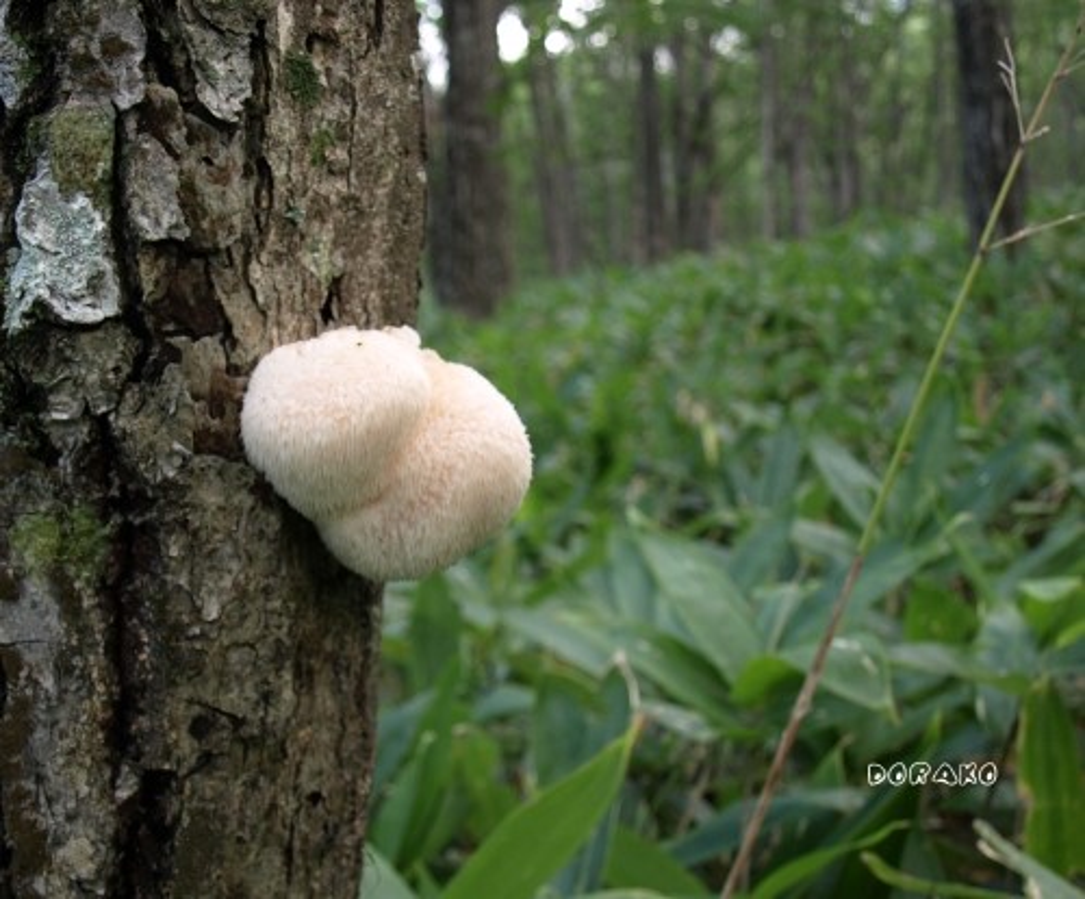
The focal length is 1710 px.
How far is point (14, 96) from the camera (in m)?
0.888
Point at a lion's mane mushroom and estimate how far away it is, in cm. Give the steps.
Position in the image: (387, 448)
Edges: (250, 378), (513, 513)
Size in pixels = sqrt((513 - 250)**2 + (513 - 378)**2) = 296 px
True size ~ 16.0 cm
Depth = focal length * true size / size in pixels = 1710 * 16.0 / 296 = 92.4 cm
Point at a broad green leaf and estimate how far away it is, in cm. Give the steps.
Position in the image: (777, 819)
Edges: (667, 847), (869, 791)
Size in pixels = sqrt((869 - 667)**2 + (847 - 791)**2) = 210 px
True size ~ 15.7 cm
Depth = focal length * true size / size in pixels = 1710 * 15.7 / 210 = 127.8 cm
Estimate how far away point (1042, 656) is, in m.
1.336
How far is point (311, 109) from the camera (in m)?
0.940
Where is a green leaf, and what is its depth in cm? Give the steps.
Position in the image: (704, 600)
Edges: (658, 535), (745, 663)
Size in pixels = sqrt((745 - 658)**2 + (663 - 535)**2) = 155 px
True size ~ 13.1 cm
Depth = focal length * true size / size in pixels = 1710 * 13.1 / 155 = 144.5 cm
